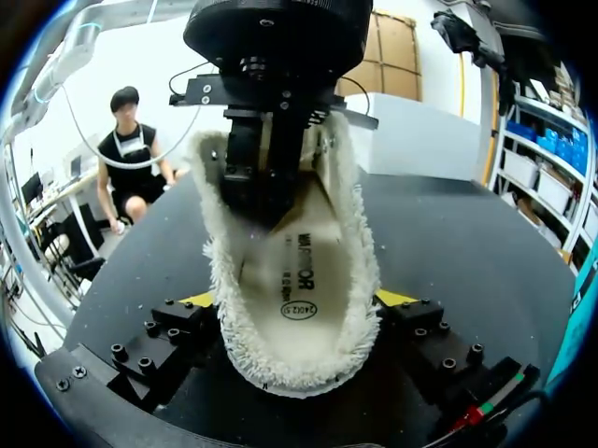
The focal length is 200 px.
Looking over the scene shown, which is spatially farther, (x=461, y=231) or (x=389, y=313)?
(x=461, y=231)

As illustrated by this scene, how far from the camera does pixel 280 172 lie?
0.12 m

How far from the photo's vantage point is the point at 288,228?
143mm

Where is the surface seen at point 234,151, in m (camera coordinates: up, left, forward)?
(0.042, 0.039, 0.111)

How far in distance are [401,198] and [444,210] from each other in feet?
0.22

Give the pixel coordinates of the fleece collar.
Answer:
[359,242]

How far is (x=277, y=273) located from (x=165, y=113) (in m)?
1.87

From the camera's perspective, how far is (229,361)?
8.1 centimetres

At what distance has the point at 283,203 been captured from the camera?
0.13 meters

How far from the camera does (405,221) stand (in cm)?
19.5

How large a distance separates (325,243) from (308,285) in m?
0.03

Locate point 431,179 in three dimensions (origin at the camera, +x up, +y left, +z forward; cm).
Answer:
(8.1, -25.7, 31.6)

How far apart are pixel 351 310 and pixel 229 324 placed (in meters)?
0.05

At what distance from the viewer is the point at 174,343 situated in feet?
0.17

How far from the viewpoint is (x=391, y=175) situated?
1.067 feet

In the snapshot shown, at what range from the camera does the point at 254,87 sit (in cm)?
8.7

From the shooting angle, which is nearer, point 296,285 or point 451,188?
point 296,285

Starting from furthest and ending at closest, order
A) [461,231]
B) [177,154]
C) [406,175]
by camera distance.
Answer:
1. [177,154]
2. [406,175]
3. [461,231]
